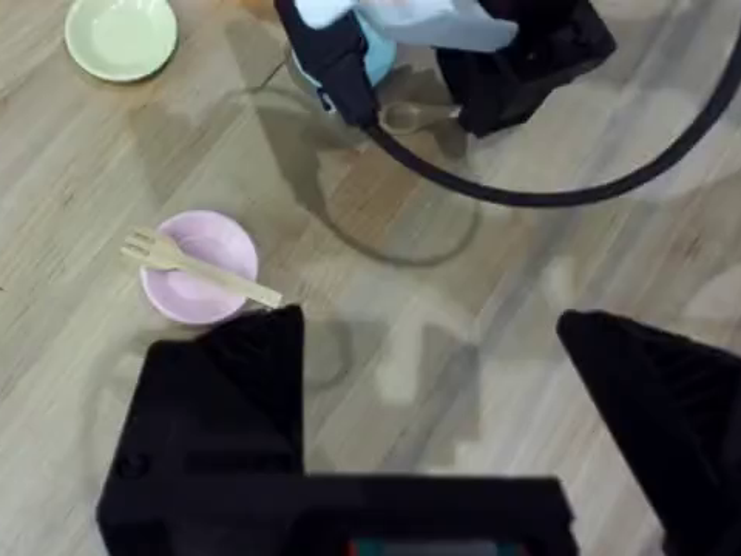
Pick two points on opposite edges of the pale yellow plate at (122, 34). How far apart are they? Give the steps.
Physical span ≈ 8.0 cm
Edges: (65, 41), (178, 41)
Span in the image = 178 − 65 = 113 px
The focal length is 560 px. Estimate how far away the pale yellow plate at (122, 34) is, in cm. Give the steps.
Depth = focal length × physical span ÷ span in the image = 560 × 8.0 ÷ 113 = 39.6 cm
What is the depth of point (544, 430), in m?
0.395
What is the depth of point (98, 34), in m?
0.413
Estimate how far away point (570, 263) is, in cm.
41.8
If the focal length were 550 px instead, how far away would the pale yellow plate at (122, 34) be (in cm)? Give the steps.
Depth = focal length × physical span ÷ span in the image = 550 × 8.0 ÷ 113 = 38.9 cm
